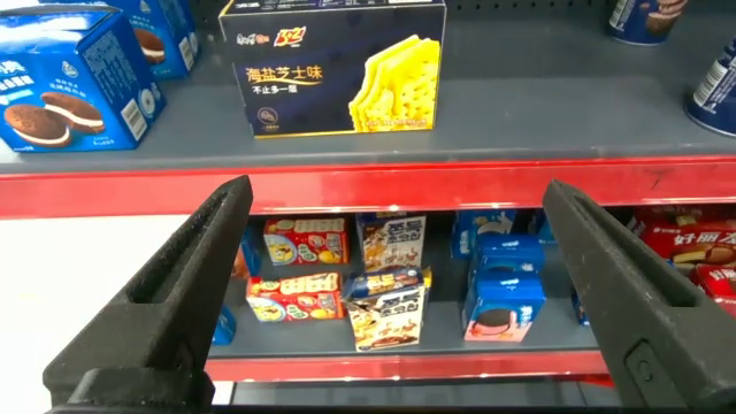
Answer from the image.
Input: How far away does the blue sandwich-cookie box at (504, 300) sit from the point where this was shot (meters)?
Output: Approximately 0.545 meters.
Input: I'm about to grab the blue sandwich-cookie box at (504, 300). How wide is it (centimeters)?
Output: It measures about 11.1 centimeters.
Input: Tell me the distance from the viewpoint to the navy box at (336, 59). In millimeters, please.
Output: I'd say 279 millimeters.
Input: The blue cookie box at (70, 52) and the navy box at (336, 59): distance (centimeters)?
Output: Estimated: 18.4 centimeters.
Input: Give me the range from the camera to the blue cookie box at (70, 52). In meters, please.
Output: It's about 0.258 meters away.
